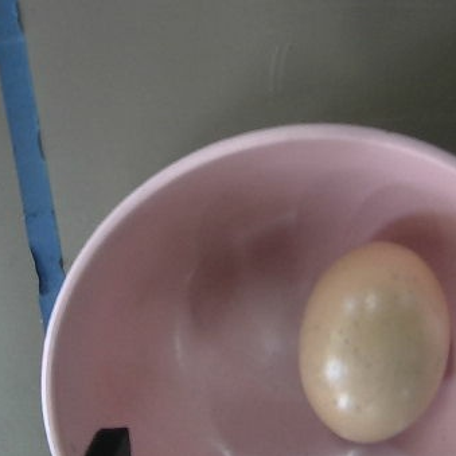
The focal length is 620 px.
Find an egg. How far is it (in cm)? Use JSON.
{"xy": [374, 343], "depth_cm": 17.0}
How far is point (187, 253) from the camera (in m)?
0.180
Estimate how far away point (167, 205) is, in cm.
15.2
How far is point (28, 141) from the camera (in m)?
0.197
